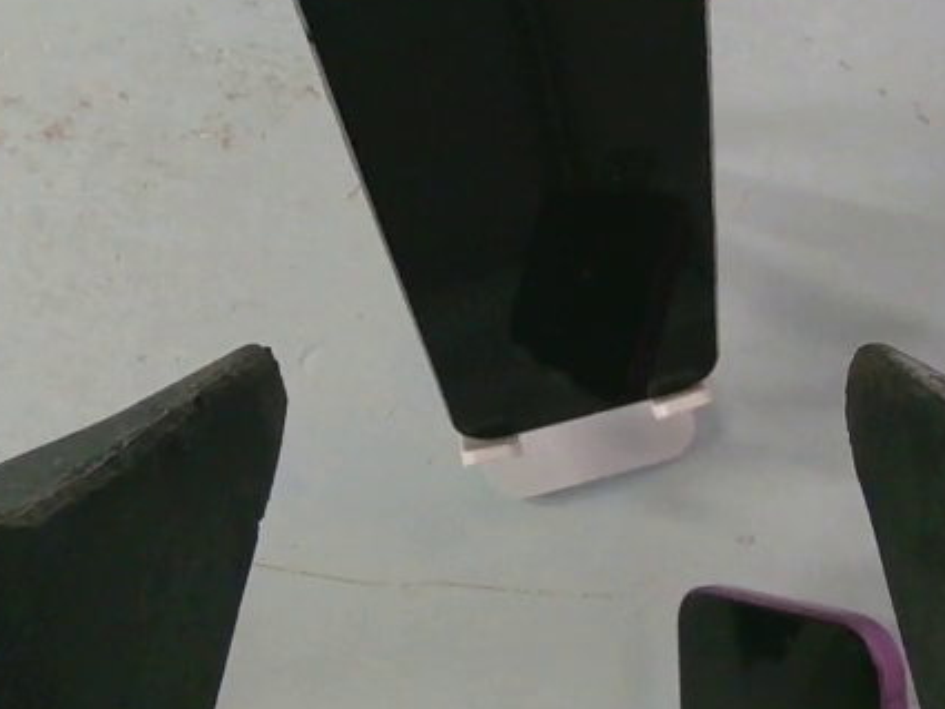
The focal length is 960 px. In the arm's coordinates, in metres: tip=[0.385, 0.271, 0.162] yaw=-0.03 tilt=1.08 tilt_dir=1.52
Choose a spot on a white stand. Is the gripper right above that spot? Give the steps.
White stand: pixel (617, 441)
Going straight down, the gripper lands at: (552, 397)
Gap right in the image ≈ 0.019 m
Gap up in the image ≈ -0.010 m
Image right, in the arm's axes = (cos(yaw), sin(yaw)) = (cos(-0.03), sin(-0.03)) = (1.000, -0.030)
Image up, in the arm's axes = (-sin(yaw), cos(yaw)) = (0.030, 1.000)
Move = gap right × image right + gap up × image up = 0.019 × (1.000, -0.030) + (-0.010) × (0.030, 1.000) = (0.019, -0.011) m
Target = tip + move = (0.385, 0.271) + (0.019, -0.011) = (0.404, 0.260) m
Length of the move = √(0.019² + (-0.011)²) = 0.022 m
Lined up (within 0.02 m)? 0.022 ≥ 0.02, so no
